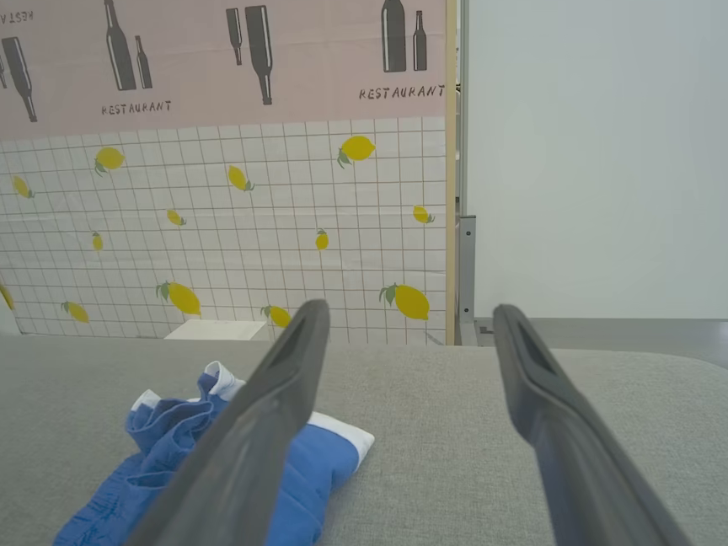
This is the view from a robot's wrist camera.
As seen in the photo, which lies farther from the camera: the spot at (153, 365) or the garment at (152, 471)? spot at (153, 365)
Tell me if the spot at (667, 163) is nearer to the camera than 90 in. yes
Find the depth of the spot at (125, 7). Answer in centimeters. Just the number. 89.7
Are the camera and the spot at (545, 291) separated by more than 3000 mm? no
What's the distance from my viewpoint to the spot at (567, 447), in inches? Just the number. 2.7
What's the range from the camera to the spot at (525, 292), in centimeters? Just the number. 111.5
